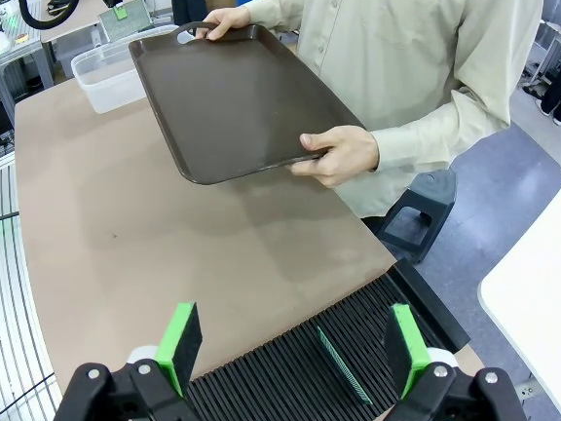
From where this photo was taken, how far away is the spot at (129,223)?
Answer:
59.4 cm
quick check: the spot at (38,17) or the spot at (557,318) closer to cam?
Answer:
The spot at (557,318)
Q: distance between the spot at (399,243) and the spot at (521,42)?
Answer:
128.3 cm
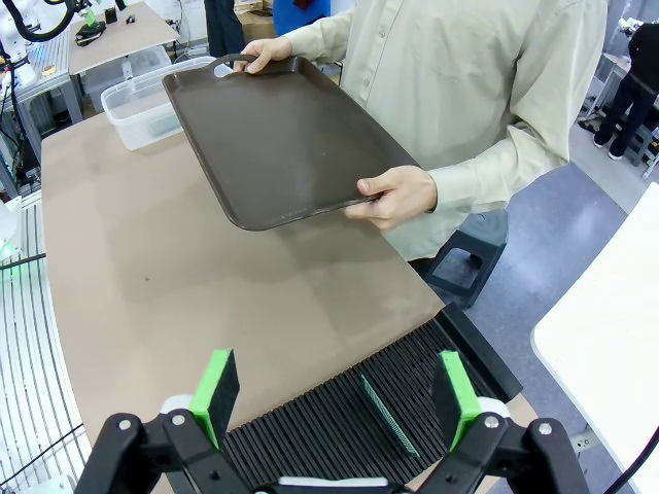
From where this photo was taken, how far away is the spot at (289,284)?
Answer:
59.5 cm
quick check: the spot at (471,114) or the spot at (308,82) closer to cam?
Answer:
The spot at (471,114)
Q: distance between the spot at (126,184) and the spot at (289,284)?
Answer:
43.0 cm
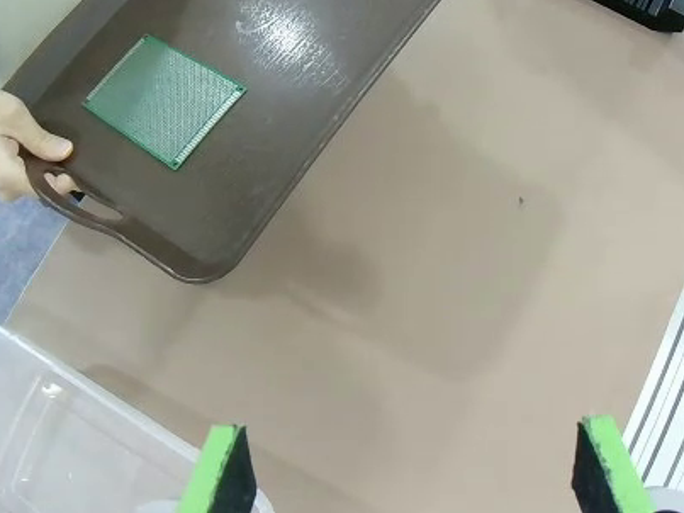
From where this photo was taken, how far away is the spot at (552,264)?
Answer:
55.8 cm
quick check: the spot at (326,133) or the spot at (430,398) closer to cam?
Answer:
The spot at (326,133)
Q: distance between the spot at (308,349) and the spot at (67,101)?
Answer:
30.6 cm
